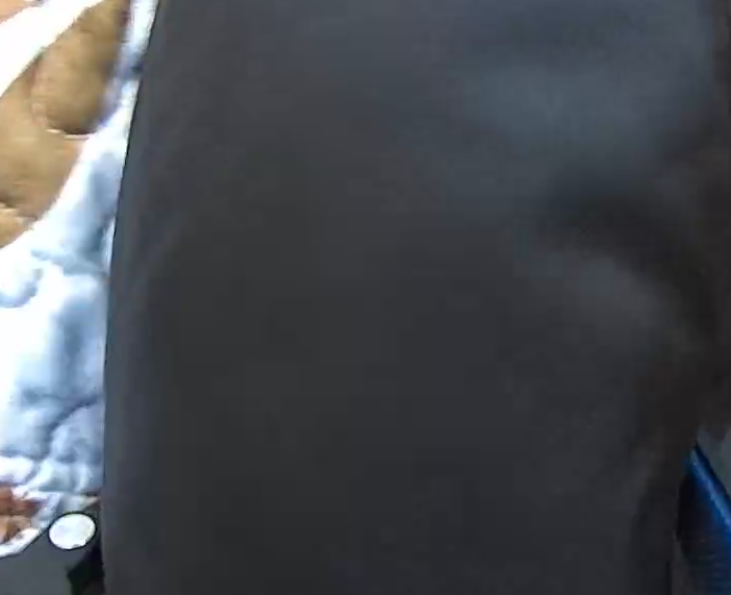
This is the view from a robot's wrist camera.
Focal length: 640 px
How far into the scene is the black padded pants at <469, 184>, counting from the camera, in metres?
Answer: 0.075
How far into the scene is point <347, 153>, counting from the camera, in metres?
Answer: 0.075
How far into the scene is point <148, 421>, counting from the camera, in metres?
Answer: 0.076
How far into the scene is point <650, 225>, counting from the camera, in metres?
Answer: 0.079
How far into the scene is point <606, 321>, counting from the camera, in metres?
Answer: 0.077
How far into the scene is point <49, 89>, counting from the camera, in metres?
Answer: 0.107
